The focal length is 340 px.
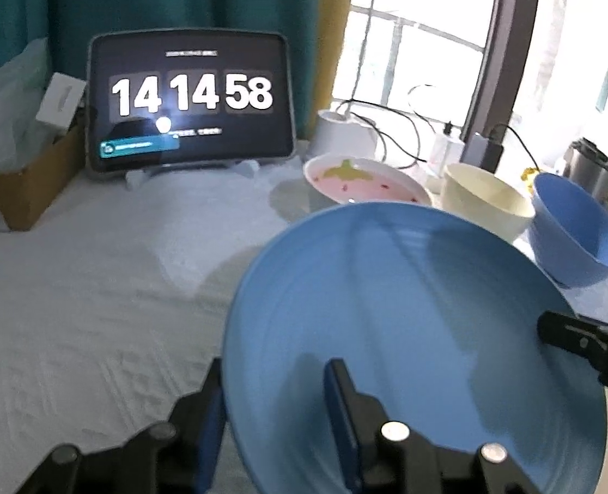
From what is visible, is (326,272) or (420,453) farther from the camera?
(326,272)

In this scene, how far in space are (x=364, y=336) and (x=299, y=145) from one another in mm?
370

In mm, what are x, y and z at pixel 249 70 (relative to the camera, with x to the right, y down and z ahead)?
(-62, -219, 367)

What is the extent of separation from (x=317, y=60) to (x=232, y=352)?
1.369 feet

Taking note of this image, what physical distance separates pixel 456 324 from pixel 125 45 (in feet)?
1.37

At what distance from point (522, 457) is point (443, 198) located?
29.2cm

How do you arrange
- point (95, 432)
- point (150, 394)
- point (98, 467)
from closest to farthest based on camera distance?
point (98, 467)
point (95, 432)
point (150, 394)

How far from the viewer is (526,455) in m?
0.10

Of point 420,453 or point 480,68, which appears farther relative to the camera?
point 480,68

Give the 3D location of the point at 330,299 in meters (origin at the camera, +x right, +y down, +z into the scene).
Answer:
(0.013, 0.024, 0.153)

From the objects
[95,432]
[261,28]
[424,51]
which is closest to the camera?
[95,432]

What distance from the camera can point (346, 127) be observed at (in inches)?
15.81

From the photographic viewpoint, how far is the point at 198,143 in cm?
35.6

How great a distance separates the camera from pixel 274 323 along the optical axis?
130mm

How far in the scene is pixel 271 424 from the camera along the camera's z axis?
97 mm

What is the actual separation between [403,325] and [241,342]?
83 millimetres

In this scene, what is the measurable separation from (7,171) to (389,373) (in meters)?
0.33

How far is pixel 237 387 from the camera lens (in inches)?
3.85

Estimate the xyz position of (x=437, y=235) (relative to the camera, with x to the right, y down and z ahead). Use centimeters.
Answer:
(8.2, -0.9, 19.3)

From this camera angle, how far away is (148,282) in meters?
0.22

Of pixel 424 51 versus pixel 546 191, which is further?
pixel 424 51

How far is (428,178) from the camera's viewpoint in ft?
1.44

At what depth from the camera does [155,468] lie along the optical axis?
57mm
